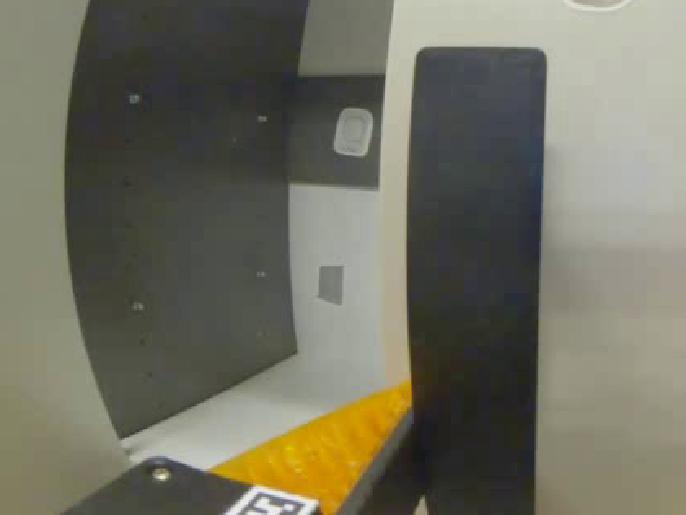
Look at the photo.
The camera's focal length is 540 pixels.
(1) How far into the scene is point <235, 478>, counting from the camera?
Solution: 4.2 inches.
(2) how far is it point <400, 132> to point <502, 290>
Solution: 2.6 inches.
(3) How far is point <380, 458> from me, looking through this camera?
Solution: 4.4 inches.
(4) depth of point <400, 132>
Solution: 5.8 inches.
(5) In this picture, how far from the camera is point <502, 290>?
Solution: 4.2 inches.
